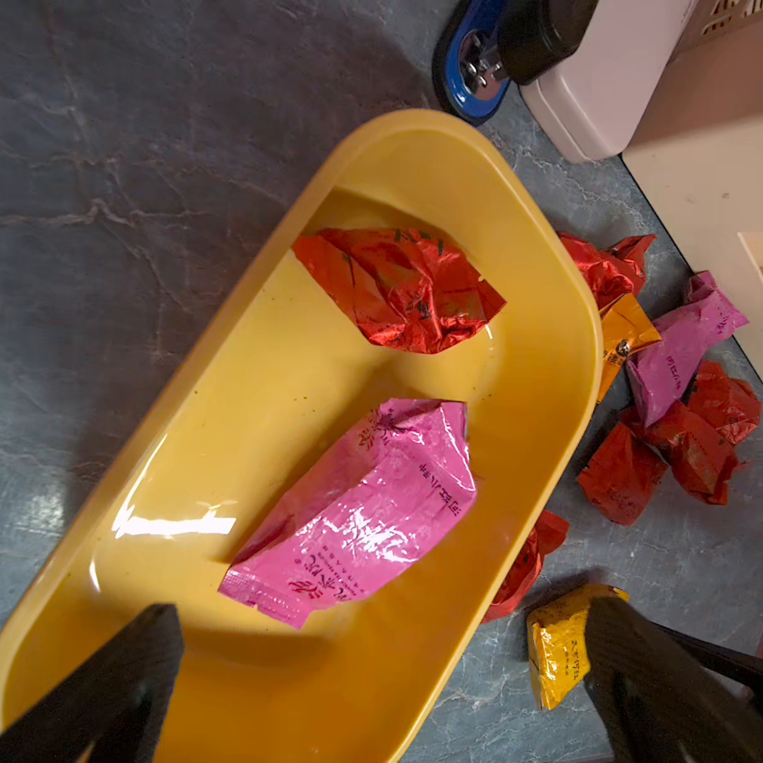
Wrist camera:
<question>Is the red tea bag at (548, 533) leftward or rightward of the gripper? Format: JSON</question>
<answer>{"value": "right"}</answer>
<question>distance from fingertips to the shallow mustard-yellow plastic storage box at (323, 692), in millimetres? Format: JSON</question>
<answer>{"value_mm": 154}</answer>
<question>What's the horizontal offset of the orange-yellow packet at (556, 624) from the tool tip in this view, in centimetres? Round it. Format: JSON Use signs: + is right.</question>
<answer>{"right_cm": 12}</answer>
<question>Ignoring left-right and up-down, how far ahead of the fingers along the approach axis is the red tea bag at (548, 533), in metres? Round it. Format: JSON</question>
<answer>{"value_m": 0.13}</answer>
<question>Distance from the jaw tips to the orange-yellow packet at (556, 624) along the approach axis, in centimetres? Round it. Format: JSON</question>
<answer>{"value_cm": 13}</answer>
